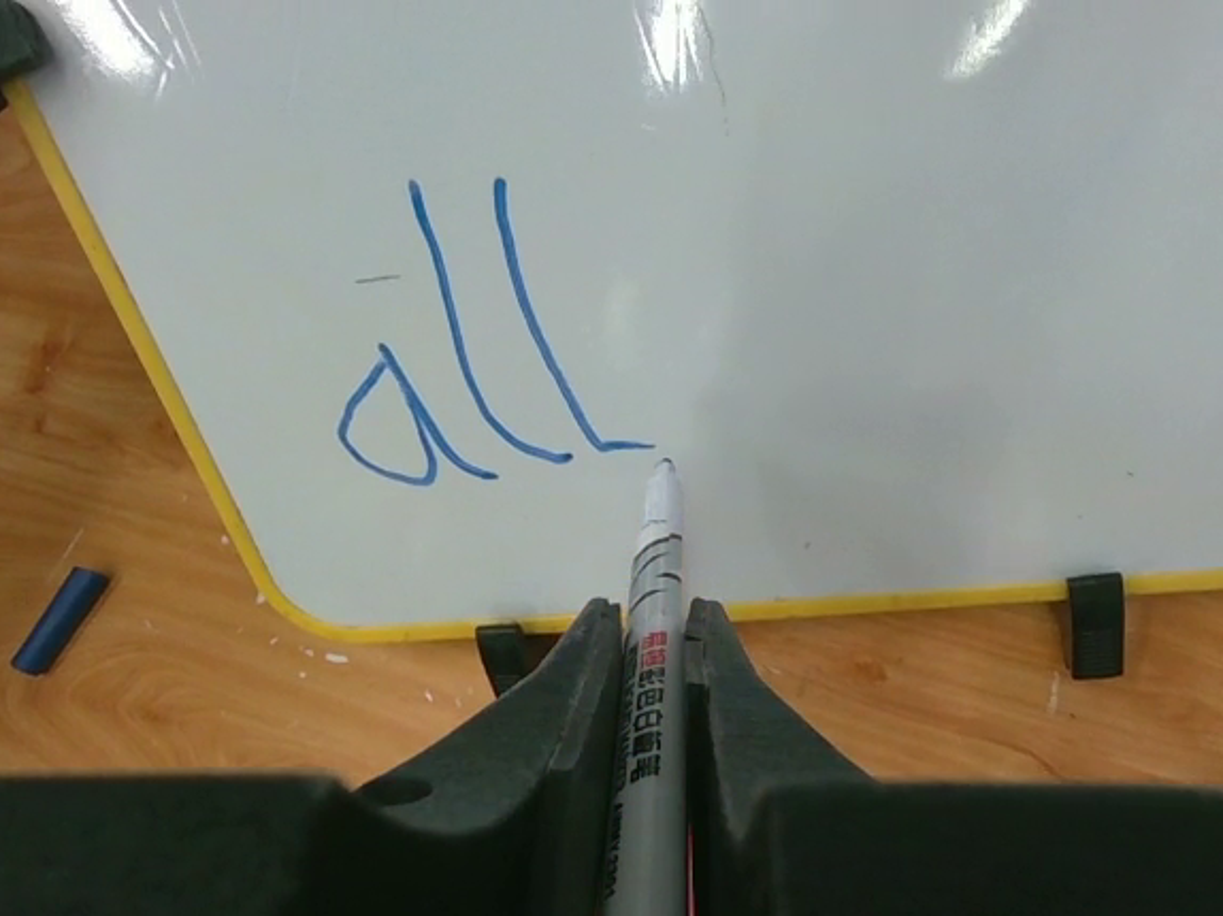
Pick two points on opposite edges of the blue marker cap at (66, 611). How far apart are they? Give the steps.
Real size ≈ 4.1 cm
Edges: (27, 671), (93, 572)
Apparent size = √((93 − 27)² + (671 − 572)²) = 119 px
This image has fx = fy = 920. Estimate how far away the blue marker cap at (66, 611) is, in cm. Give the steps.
Distance from the camera = focal length × real size / apparent size = 920 × 4.1 / 119 = 31.7 cm
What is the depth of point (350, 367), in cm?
22.5
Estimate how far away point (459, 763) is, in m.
0.08
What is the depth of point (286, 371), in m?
0.23
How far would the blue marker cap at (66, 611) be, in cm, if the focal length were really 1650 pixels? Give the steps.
Distance from the camera = focal length × real size / apparent size = 1650 × 4.1 / 119 = 56.8 cm
